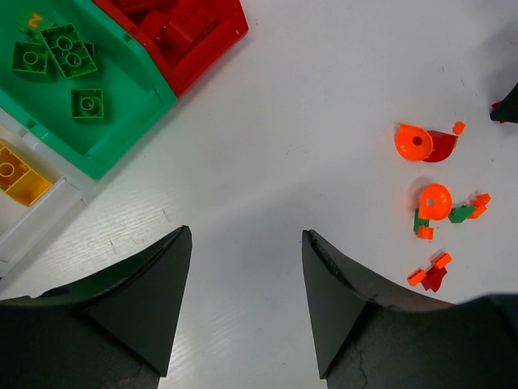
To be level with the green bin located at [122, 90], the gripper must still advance 232 mm.
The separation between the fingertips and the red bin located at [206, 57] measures 265 mm.
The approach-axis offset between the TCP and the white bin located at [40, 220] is 87 mm.
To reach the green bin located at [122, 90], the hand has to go left.
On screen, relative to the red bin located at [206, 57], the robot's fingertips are lower.
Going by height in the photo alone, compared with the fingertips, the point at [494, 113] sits higher.
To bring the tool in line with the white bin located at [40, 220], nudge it left.
